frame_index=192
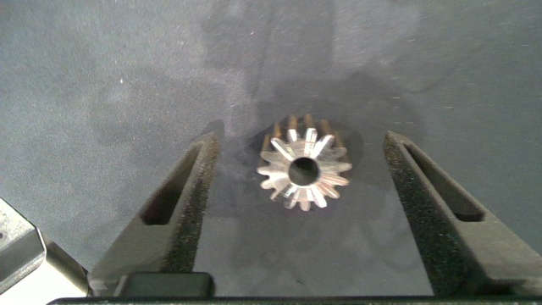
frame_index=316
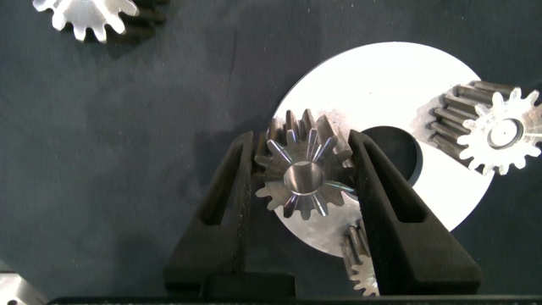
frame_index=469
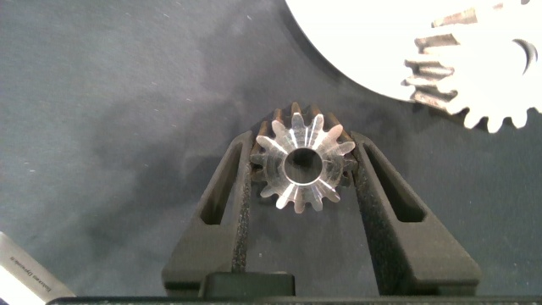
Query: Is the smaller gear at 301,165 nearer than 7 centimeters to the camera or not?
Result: No
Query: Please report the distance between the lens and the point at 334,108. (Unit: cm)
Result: Roughly 12.3 centimeters.
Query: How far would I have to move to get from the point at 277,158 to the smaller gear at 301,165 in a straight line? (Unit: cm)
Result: I get 1.0 centimeters.
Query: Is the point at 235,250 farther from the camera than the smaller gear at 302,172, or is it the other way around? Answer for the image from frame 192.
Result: The point at 235,250 is the more distant one.
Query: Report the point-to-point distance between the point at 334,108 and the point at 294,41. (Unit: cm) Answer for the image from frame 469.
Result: That's roughly 3.4 centimeters.
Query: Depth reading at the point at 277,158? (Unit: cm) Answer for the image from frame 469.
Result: 10.8 centimeters.
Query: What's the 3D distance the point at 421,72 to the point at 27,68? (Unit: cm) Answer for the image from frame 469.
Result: Looks like 17.1 centimeters.
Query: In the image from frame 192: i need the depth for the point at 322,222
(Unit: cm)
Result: It's about 16.6 centimeters away.
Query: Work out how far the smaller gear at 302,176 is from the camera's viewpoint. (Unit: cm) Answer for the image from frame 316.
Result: 10.8 centimeters.
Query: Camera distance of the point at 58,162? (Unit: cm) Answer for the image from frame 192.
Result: The depth is 15.7 centimeters.
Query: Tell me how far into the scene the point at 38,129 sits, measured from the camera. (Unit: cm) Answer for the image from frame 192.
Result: Around 15.0 centimeters.
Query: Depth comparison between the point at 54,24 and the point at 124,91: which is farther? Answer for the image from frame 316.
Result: The point at 124,91 lies farther out.
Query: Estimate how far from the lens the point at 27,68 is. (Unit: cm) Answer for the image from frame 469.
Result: Somewhere near 12.5 centimeters.
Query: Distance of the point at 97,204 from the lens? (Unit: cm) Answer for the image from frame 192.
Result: The point at 97,204 sits about 16.7 centimeters away.
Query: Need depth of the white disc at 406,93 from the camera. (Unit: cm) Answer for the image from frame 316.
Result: Close to 13.9 centimeters.
